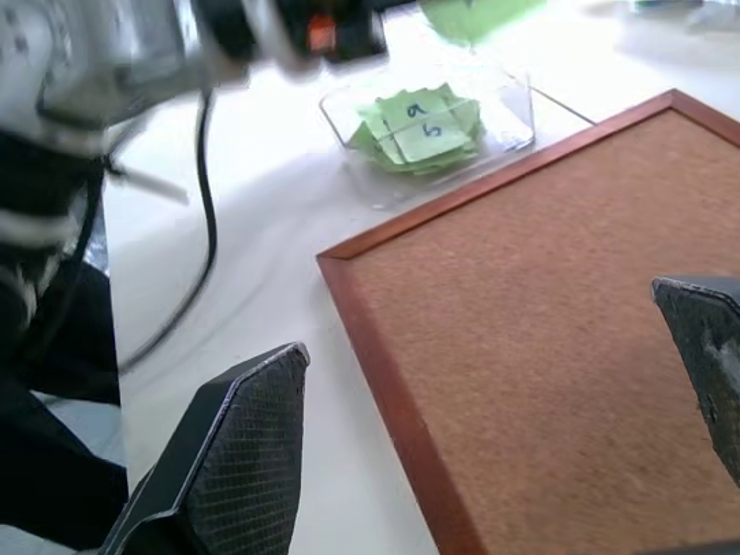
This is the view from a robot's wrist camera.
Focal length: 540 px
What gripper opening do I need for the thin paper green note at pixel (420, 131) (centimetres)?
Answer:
It measures about 10 centimetres.
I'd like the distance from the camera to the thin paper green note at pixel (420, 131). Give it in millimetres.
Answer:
Around 410 millimetres.
